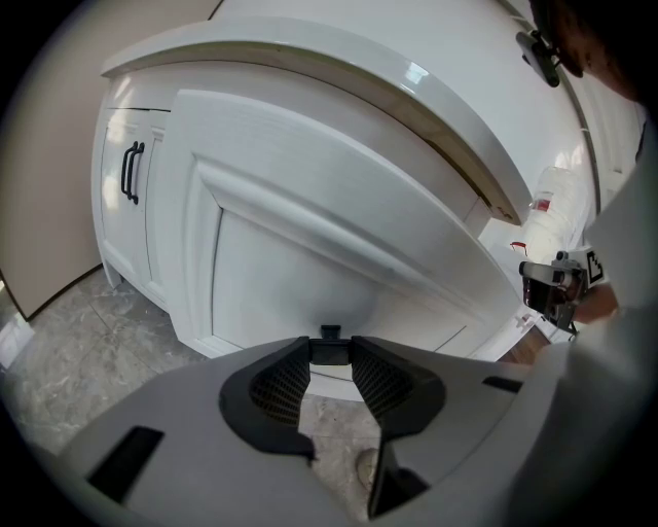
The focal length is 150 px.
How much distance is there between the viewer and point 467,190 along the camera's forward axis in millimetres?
159

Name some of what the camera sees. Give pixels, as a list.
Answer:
- cabinet door [132, 172]
- small dark handle [329, 350]
